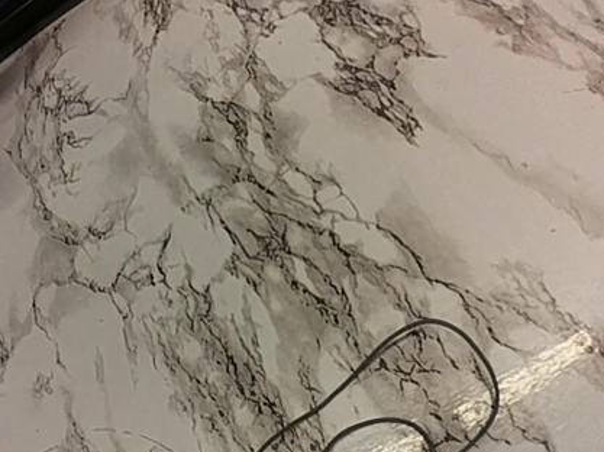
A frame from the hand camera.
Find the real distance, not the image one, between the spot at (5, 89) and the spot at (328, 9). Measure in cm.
29.0
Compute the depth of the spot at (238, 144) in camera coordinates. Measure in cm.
26.9
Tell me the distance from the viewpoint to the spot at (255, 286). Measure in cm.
23.1
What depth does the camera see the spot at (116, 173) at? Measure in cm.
28.8
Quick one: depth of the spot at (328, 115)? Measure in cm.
26.0
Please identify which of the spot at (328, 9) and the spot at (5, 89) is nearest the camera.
spot at (328, 9)
